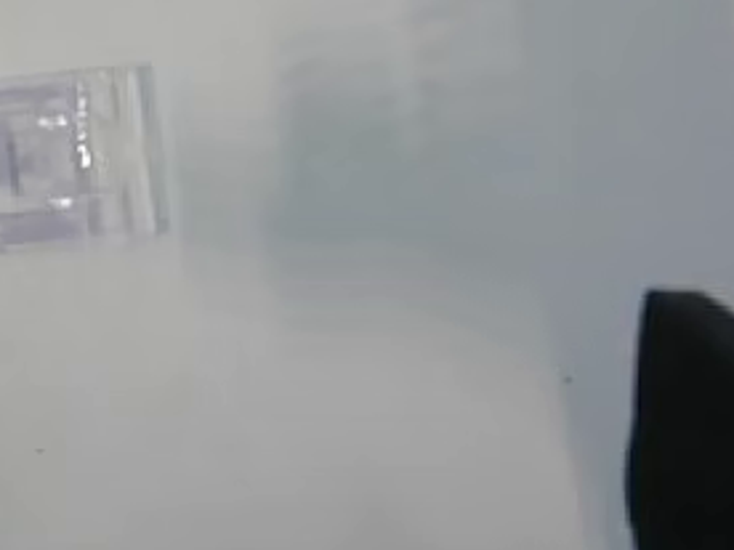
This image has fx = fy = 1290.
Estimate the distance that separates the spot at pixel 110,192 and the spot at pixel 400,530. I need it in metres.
0.10 metres
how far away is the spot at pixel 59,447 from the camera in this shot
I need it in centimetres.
30 centimetres
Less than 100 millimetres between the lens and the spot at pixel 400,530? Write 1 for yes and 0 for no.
0
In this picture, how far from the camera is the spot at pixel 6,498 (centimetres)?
30 centimetres
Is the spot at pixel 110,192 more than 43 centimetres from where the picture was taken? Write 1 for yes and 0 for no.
0
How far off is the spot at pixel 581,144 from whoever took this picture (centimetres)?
30 centimetres
